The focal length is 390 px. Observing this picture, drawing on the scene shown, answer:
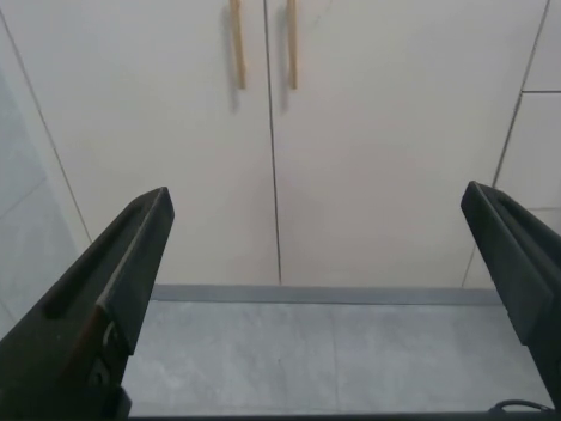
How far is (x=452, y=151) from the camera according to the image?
684 millimetres

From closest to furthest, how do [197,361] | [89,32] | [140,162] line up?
[89,32] → [140,162] → [197,361]

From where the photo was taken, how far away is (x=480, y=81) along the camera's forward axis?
2.011 ft

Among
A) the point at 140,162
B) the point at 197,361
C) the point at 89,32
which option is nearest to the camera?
the point at 89,32

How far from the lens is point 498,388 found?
794mm

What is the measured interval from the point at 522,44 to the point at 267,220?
1.727 feet

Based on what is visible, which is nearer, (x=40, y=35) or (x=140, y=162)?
(x=40, y=35)

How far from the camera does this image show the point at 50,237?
0.779m

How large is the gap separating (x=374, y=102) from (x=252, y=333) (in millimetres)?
602

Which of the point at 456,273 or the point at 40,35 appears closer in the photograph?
the point at 40,35

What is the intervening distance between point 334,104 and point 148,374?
696 mm

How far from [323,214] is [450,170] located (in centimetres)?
25.1

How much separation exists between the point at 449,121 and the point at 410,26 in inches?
6.77

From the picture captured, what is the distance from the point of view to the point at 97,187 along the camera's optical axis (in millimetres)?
773

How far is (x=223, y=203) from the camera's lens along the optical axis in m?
0.779

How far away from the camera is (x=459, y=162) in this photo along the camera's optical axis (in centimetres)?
69.4

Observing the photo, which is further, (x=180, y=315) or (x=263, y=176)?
(x=180, y=315)

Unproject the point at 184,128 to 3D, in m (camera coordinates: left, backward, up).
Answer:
(0.169, -0.691, 0.144)

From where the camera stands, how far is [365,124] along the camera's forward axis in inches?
26.25

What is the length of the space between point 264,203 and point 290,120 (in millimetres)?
182

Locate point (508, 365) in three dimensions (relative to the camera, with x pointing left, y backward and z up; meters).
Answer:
(-0.501, -0.831, -0.340)

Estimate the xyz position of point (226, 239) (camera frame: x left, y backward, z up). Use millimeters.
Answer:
(115, -833, -62)

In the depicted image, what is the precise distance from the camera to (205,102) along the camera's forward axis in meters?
0.661
